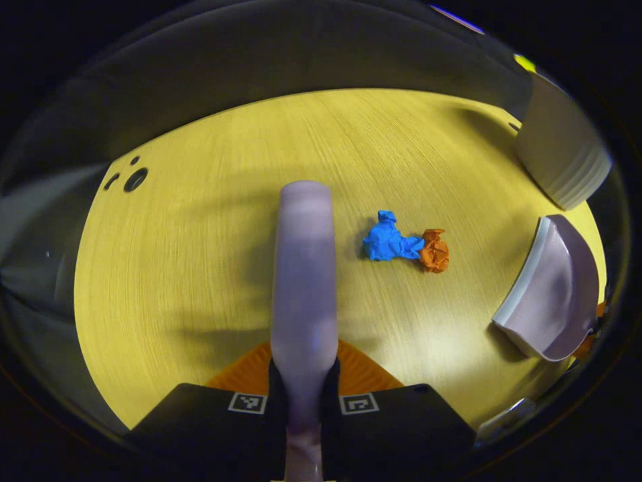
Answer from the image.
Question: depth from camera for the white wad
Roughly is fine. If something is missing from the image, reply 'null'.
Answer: null

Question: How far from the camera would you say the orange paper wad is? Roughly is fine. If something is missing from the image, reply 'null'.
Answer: 156 mm.

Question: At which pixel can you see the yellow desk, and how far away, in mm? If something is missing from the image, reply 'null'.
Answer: (194,268), 171 mm

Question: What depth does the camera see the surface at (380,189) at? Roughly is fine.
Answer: 200 mm.

